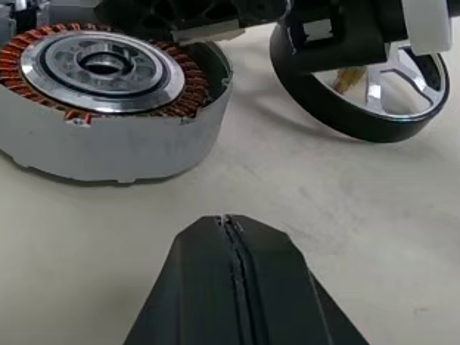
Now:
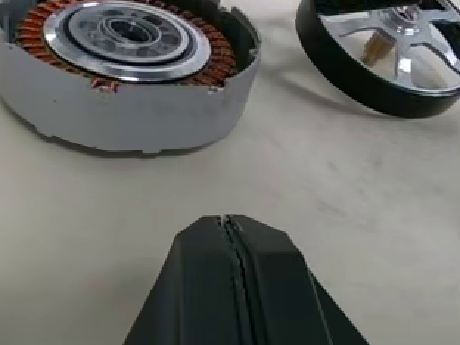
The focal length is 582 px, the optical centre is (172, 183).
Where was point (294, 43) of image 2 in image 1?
[267, 69]
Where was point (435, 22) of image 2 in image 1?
[405, 48]
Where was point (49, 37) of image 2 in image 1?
[26, 69]
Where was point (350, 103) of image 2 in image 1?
[322, 129]
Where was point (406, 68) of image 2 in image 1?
[376, 94]
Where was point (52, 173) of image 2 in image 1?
[29, 203]
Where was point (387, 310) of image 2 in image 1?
hidden
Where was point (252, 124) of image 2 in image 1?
[227, 151]
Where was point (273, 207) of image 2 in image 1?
hidden
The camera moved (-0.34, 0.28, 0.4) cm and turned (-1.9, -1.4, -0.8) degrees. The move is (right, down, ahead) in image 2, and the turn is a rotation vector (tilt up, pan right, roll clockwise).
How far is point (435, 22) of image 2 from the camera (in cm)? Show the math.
Same point in image 1: (405, 48)
Lens distortion: small
With the camera's turn undone = (405, 48) rotated by (1.9, 1.4, 0.8) degrees = (426, 29)
Shift in x = 426 - 435 = -9 px, too small to triangulate
Depth ~ 25.9 cm
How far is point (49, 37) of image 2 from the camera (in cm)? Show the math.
Same point in image 1: (26, 69)
Lens distortion: small
With the camera's turn undone = (26, 69) rotated by (1.9, 1.4, 0.8) degrees = (42, 48)
Shift in y = 48 - 37 = 11 px
Pixels from centre = 48 - 183 = -135 px
Depth = (focal length * move down - pixels from centre * move ahead) / shift = (582 * 0.28 - (-135) * 0.4) / 11 = (162.96 - (-54)) / 11 = 216.96 / 11 = 19.7 cm
